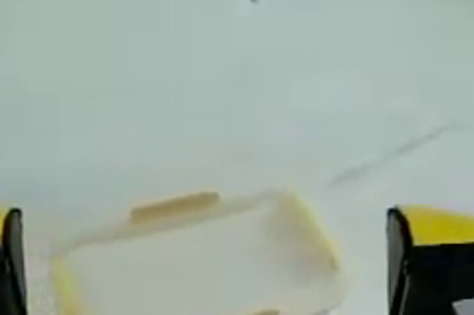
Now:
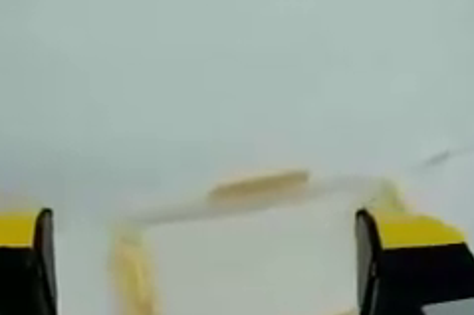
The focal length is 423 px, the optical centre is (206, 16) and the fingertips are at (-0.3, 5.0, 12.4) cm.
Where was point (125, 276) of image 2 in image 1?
[58, 289]
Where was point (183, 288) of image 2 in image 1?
[109, 299]
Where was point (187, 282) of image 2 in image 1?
[112, 294]
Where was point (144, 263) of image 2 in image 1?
[70, 279]
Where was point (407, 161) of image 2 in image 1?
[341, 166]
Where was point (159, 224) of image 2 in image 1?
[88, 245]
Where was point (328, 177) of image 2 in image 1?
[252, 192]
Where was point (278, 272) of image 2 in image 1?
[194, 282]
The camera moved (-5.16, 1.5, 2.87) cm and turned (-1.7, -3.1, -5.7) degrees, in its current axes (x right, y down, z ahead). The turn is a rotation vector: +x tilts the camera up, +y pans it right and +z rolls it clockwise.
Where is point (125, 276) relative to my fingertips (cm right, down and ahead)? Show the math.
Same point in image 1: (58, 289)
Lens distortion: too large to triangulate
Estimated depth: about 19.8 cm
Right of the camera: about -4.4 cm
Down from the camera: about 14.3 cm
From the fingertips = (right, down, depth) - fingertips = (-4.4, 14.3, 19.8) - (-0.3, 5.0, 12.4) = (-4.1, 9.3, 7.4) cm
Between the fingers? no
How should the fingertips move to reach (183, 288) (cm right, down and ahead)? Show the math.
Same point in image 1: (109, 299)
Lens distortion: too large to triangulate
Estimated depth: about 19.5 cm
Right of the camera: about -1.3 cm
Down from the camera: about 14.7 cm
From the fingertips = (right, down, depth) - fingertips = (-1.3, 14.7, 19.5) - (-0.3, 5.0, 12.4) = (-1.0, 9.7, 7.1) cm
Between the fingers? no
